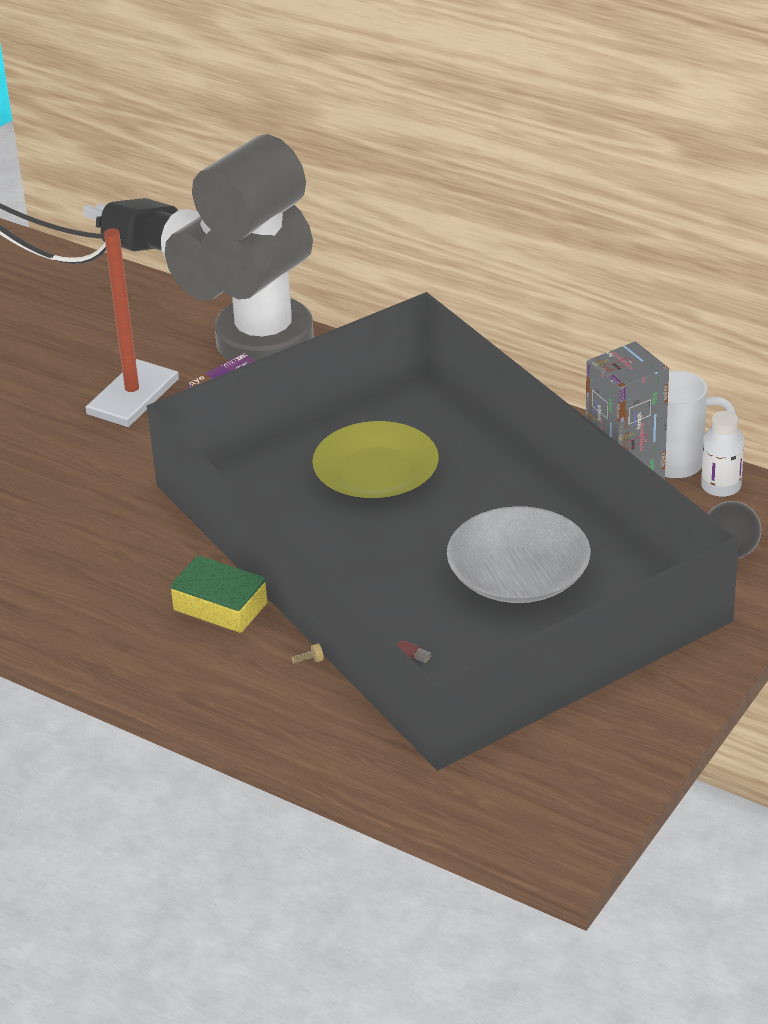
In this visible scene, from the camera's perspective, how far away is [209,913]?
3.557 meters

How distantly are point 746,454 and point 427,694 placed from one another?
3.237 feet

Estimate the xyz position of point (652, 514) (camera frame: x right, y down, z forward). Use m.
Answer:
(0.305, 0.003, 2.736)

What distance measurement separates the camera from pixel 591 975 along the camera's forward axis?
3436 mm

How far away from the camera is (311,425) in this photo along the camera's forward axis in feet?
9.829

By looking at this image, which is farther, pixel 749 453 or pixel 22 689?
pixel 22 689

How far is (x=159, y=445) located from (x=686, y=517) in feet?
2.082

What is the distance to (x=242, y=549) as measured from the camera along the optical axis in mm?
2756

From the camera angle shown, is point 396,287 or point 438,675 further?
point 396,287

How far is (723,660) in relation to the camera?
263.5 centimetres

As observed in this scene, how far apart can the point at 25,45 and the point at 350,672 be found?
4.683ft

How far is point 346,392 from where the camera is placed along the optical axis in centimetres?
301.3

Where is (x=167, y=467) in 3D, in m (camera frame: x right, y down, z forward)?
(-0.257, -0.053, 2.864)

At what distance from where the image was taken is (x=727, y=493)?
112.43 inches

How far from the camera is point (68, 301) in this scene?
3.240 m

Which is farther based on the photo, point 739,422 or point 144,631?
point 739,422

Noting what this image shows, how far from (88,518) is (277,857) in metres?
0.941
